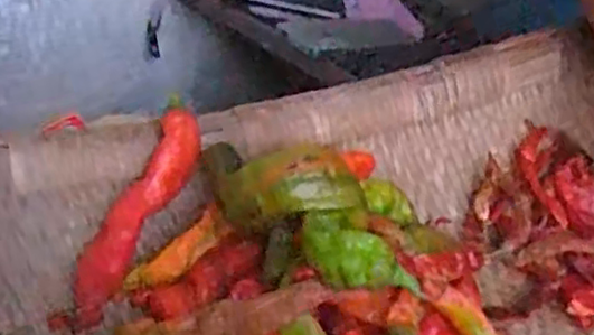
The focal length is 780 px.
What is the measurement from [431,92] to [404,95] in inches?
0.87

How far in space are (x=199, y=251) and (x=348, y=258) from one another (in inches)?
4.16

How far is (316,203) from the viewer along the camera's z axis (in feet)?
1.35

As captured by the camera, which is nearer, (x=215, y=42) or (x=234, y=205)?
(x=234, y=205)

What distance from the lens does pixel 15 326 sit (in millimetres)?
433

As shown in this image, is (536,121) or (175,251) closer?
(175,251)

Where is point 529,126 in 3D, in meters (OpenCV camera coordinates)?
(0.192, -0.034, 0.648)

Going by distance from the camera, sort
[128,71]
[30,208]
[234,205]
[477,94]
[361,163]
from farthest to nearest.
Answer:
[128,71], [477,94], [361,163], [30,208], [234,205]

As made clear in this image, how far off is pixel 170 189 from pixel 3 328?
0.13 meters

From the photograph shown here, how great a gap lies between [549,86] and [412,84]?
0.13 meters

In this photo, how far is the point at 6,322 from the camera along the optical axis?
0.43 metres

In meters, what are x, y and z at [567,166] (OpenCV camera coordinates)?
(0.212, -0.001, 0.617)

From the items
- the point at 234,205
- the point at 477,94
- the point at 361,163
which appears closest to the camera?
the point at 234,205

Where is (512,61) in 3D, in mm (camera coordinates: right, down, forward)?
(172, -85, 628)

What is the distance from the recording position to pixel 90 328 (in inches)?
17.42

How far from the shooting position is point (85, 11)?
3.042 ft

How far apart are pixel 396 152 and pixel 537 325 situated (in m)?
0.17

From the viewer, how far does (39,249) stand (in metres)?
0.48

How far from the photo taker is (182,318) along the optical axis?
42.1 cm

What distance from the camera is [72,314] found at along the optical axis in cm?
44.5

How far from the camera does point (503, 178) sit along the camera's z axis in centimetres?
60.3

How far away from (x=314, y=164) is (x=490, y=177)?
23.4 cm

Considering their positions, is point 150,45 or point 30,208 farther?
point 150,45
